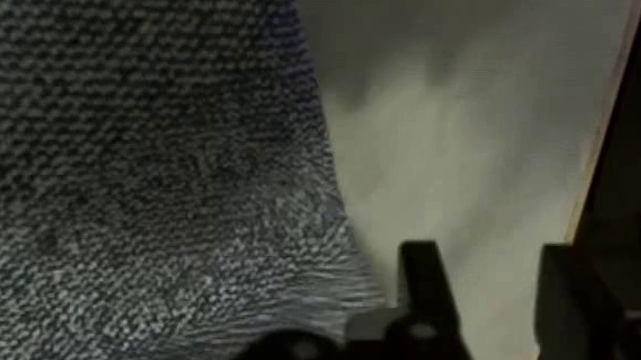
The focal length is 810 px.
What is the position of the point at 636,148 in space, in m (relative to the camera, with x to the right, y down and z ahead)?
(0.151, -0.015, 0.384)

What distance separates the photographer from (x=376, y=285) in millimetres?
291

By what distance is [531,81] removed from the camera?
297mm

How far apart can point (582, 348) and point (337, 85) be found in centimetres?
12.8

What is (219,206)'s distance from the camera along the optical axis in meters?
0.239

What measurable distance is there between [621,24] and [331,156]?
0.445ft

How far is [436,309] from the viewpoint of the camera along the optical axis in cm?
13.6

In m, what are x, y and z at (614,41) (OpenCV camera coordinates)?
(0.114, -0.054, 0.313)

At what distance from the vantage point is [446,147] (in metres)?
0.289

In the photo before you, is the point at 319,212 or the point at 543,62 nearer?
the point at 319,212

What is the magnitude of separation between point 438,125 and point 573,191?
0.300ft

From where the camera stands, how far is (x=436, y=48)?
0.875 feet

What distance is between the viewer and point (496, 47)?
0.280m

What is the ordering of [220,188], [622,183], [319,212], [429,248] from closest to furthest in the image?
[429,248], [220,188], [319,212], [622,183]

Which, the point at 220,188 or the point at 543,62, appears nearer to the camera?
the point at 220,188

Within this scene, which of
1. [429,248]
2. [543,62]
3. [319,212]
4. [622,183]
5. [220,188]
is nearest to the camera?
[429,248]

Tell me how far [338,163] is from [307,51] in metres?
0.045

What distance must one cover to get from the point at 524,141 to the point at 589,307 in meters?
0.171

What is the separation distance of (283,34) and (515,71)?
0.338ft

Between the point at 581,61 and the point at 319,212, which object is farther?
the point at 581,61

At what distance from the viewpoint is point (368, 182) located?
27.6 centimetres

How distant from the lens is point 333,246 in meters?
0.269

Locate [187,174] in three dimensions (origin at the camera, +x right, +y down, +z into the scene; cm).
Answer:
(-3.7, -0.1, 22.8)
